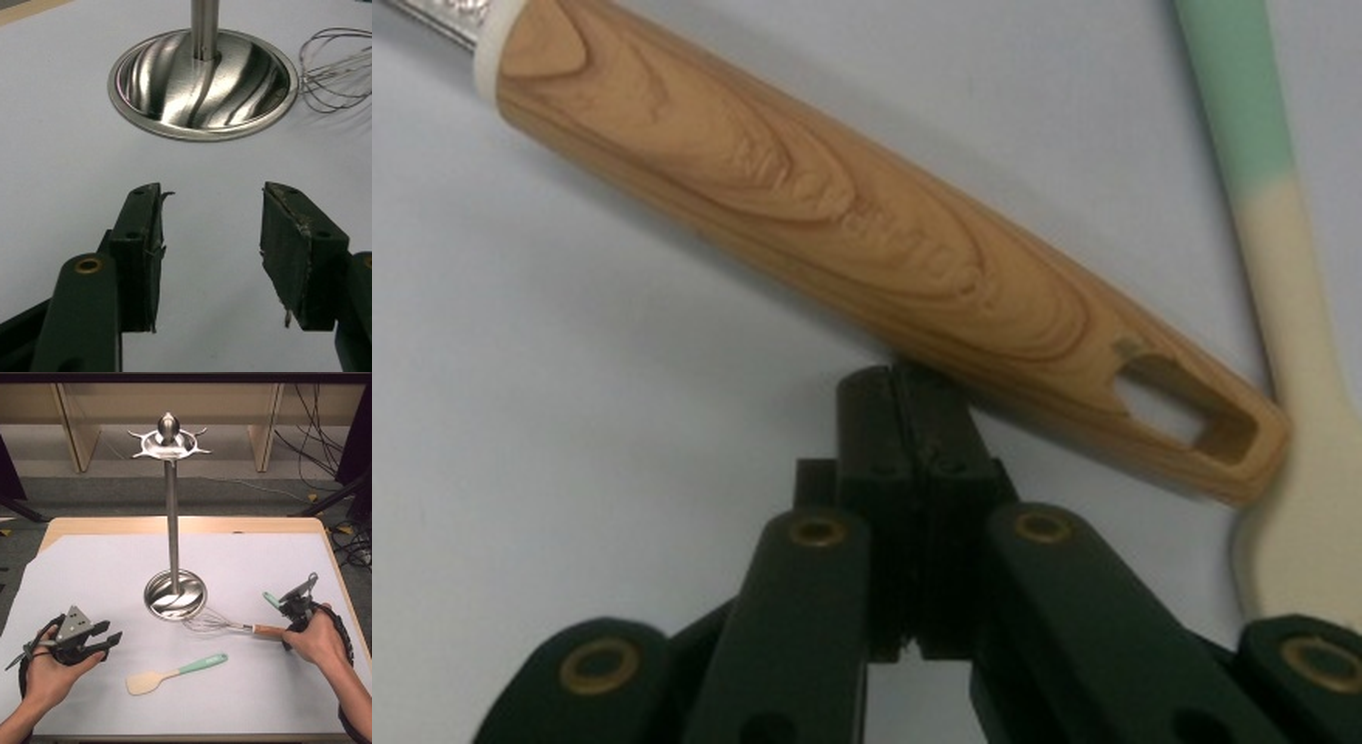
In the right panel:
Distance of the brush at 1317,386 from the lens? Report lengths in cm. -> 12.5
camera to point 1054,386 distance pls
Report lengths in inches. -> 4.6
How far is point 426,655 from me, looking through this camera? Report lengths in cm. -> 13.4
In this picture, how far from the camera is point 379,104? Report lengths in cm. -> 11.7
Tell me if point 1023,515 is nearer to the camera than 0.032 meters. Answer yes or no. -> no
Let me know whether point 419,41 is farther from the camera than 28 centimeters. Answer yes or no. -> no
